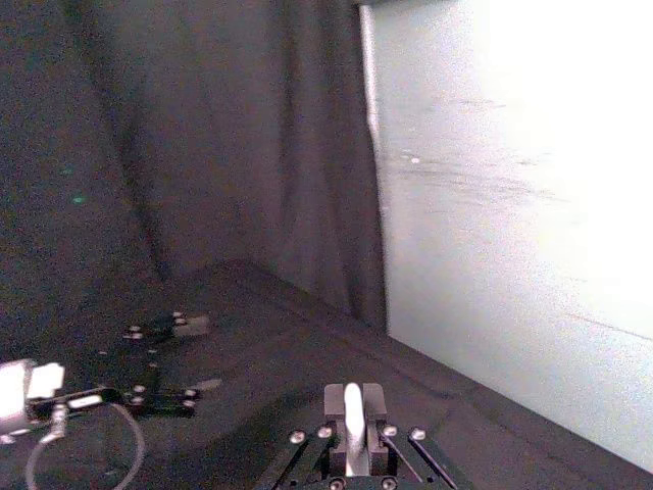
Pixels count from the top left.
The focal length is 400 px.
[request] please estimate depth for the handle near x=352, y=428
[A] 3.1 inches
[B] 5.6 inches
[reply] [B]
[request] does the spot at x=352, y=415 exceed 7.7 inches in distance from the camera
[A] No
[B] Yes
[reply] [A]
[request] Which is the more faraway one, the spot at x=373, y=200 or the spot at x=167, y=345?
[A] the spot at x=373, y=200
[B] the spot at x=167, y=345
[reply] [A]
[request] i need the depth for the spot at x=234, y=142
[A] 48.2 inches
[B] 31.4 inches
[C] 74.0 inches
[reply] [B]
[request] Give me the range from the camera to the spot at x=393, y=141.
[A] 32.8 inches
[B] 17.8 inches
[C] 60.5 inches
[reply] [A]
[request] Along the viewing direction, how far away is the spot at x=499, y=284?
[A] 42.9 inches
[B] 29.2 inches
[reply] [B]
